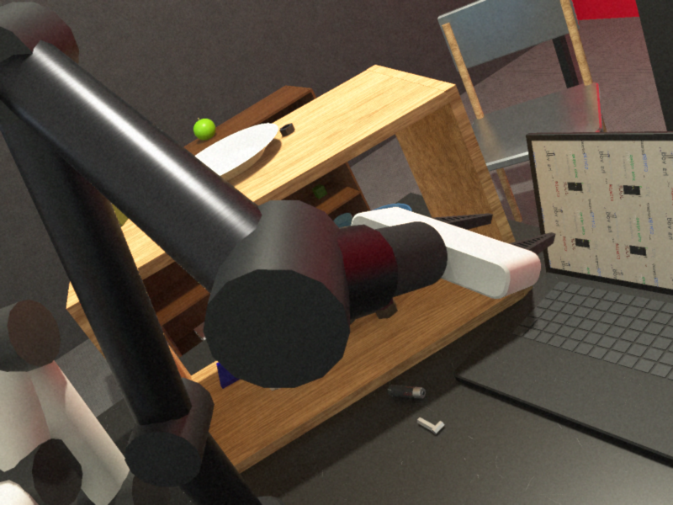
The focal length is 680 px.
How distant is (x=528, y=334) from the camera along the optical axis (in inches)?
34.37

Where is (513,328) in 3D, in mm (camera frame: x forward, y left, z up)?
(897, -232, -100)

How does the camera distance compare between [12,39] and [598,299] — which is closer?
[12,39]

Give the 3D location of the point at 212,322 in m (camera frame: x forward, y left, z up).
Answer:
(0.345, 0.063, -0.035)

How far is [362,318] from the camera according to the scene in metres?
1.068

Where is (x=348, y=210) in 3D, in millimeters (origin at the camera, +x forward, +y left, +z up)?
(2764, -49, 168)

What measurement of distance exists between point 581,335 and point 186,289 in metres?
1.833

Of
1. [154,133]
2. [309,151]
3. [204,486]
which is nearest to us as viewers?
[154,133]

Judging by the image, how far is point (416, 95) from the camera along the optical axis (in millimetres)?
855

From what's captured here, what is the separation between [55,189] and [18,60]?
0.107 m

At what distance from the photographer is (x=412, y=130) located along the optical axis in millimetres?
1023

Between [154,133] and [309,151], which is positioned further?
[309,151]

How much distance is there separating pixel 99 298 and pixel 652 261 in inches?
24.81

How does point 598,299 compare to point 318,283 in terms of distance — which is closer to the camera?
point 318,283

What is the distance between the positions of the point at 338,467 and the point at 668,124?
6.172ft

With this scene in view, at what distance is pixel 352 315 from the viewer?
1.305 feet

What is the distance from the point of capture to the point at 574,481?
683mm

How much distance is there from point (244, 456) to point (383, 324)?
279 millimetres

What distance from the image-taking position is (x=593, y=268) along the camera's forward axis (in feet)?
2.946

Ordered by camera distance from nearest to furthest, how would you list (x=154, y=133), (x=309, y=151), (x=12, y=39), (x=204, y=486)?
(x=154, y=133) → (x=12, y=39) → (x=204, y=486) → (x=309, y=151)

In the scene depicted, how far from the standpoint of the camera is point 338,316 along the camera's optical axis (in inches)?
13.51

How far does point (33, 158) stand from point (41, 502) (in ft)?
1.103

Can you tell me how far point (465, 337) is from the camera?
0.945m
